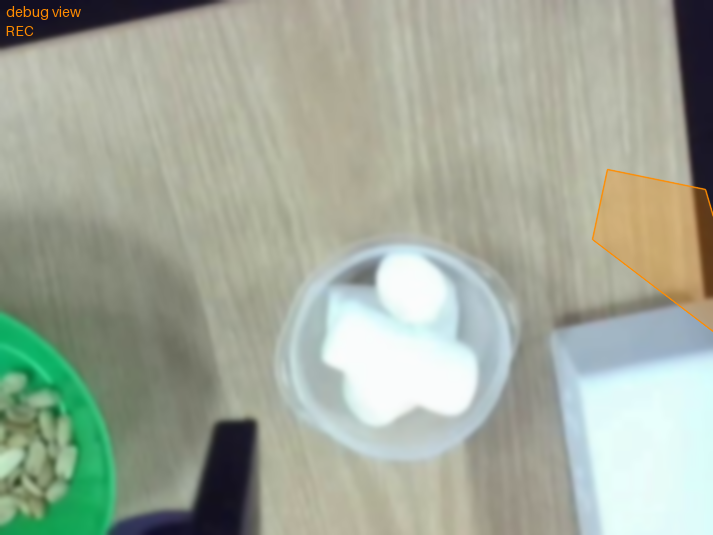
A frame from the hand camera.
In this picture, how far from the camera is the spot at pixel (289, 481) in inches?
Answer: It's roughly 18.1 in from the lens.
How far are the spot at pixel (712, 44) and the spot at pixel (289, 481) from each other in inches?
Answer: Close to 37.4 in.
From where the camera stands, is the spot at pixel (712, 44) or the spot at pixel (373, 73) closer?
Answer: The spot at pixel (373, 73) is the nearer one.
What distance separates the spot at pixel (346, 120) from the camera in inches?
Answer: It's roughly 17.0 in from the lens.
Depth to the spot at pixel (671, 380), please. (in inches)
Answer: It's about 15.2 in away.
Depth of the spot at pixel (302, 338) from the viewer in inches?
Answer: 15.1 in, roughly.
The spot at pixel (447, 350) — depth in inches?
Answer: 15.1 in from the camera.
